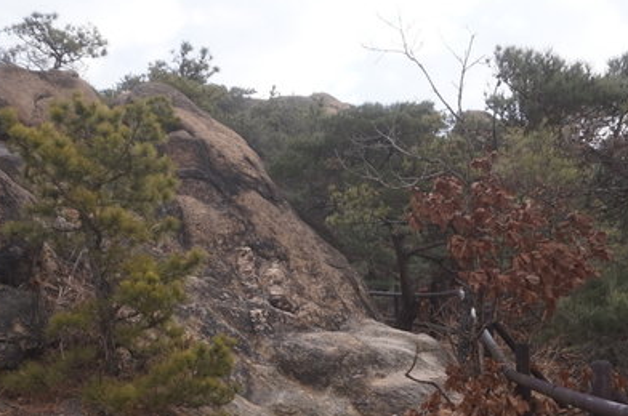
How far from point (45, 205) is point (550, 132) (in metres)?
7.64

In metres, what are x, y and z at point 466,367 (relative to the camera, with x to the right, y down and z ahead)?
(1.07, 1.12, 5.40)

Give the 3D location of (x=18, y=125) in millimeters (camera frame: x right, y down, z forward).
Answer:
(-2339, -646, 6185)

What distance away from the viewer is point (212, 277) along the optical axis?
956cm

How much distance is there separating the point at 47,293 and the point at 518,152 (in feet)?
20.0

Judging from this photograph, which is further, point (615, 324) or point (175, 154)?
point (175, 154)

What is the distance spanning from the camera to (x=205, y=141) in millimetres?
12496

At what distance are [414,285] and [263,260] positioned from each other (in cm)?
397

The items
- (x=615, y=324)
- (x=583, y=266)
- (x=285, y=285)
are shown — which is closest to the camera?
(x=583, y=266)

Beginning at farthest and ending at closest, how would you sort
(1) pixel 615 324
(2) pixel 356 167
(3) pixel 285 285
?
(2) pixel 356 167 > (3) pixel 285 285 > (1) pixel 615 324

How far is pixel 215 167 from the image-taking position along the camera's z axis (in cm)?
1211

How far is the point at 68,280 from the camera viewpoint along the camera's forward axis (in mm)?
6580

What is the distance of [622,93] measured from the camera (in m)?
12.8

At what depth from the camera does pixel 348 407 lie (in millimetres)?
7500

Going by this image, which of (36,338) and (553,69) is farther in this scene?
(553,69)

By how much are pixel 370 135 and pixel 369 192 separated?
2468 mm

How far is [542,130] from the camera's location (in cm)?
1142

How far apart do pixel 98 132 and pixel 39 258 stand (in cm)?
135

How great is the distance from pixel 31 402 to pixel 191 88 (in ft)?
47.1

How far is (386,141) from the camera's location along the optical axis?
14.4m

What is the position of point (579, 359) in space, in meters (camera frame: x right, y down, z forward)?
(2.67, 1.53, 7.85)

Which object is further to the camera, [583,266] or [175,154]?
[175,154]

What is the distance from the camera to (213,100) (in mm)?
19757
